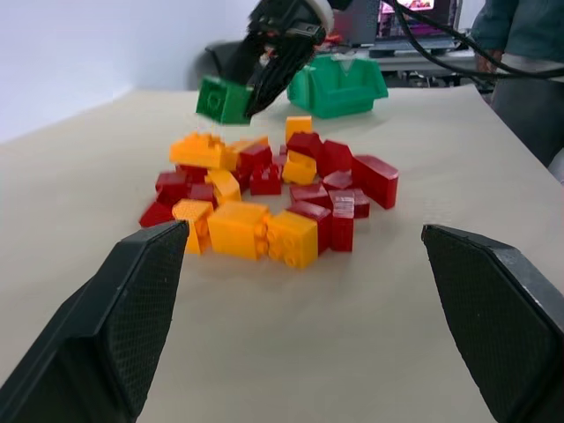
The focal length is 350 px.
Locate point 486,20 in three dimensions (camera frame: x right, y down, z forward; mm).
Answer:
(584, -549, 974)

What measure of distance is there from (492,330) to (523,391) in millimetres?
12

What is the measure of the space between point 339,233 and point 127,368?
20.2 centimetres

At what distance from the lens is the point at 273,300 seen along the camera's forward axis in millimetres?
217

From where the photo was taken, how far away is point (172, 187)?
315 millimetres

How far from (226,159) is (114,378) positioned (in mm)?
278

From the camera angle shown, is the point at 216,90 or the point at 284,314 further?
the point at 216,90

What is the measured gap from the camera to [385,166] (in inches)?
12.20

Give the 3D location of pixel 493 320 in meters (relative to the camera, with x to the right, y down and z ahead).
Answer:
(0.043, 0.022, 0.070)

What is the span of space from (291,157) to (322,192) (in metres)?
0.070

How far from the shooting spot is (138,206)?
32.9 centimetres

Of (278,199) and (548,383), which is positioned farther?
(278,199)

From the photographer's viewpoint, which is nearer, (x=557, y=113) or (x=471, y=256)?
(x=471, y=256)

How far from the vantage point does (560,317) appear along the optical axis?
2.31 inches

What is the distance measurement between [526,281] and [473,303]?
0.045 ft

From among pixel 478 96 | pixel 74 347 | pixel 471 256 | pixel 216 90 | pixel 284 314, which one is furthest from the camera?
pixel 478 96

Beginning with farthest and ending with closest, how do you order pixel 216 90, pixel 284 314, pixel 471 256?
pixel 216 90
pixel 284 314
pixel 471 256

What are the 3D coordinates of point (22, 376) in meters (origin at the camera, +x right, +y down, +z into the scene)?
(-0.039, 0.025, 0.051)

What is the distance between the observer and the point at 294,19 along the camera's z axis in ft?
0.941

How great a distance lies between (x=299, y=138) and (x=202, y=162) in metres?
0.098

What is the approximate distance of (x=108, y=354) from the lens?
58mm

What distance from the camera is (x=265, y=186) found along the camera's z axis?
338 millimetres

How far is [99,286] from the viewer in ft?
0.208
